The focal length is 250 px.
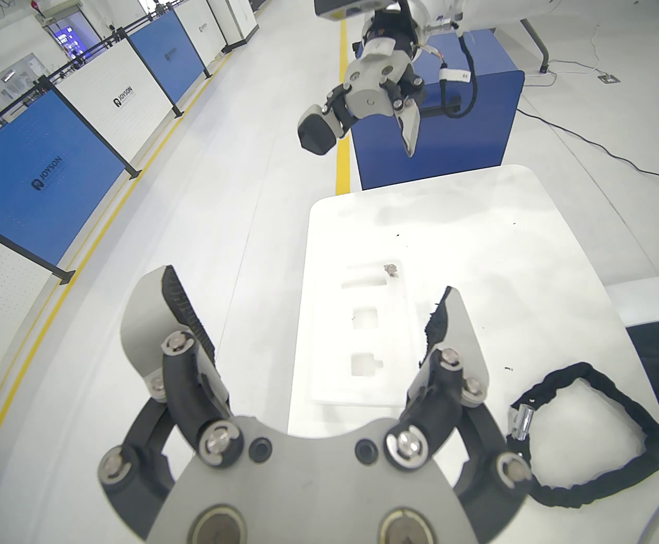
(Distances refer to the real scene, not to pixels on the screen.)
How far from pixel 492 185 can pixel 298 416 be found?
0.710 metres

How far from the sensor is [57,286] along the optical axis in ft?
6.889

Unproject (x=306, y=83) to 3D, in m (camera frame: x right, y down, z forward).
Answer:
(-0.263, -2.229, 2.879)

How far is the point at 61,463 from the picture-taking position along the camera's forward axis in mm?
1117

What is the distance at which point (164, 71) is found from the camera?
339.1 centimetres

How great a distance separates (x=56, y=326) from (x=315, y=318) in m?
2.549

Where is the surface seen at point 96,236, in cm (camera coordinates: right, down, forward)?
(-243.4, -37.8, 236.8)

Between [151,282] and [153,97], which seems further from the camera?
[153,97]

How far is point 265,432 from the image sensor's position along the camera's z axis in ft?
0.199

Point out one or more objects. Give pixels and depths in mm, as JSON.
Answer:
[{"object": "bench", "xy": [518, 289], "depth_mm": 489}]

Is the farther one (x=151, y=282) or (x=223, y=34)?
(x=223, y=34)

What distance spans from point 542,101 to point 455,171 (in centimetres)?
177.3

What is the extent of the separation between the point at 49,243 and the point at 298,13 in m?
6.307

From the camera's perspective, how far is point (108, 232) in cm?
231.6

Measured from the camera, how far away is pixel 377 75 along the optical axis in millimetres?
262

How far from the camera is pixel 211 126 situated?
299.4 centimetres

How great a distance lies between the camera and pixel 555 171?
1390mm

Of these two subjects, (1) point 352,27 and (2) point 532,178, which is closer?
(2) point 532,178
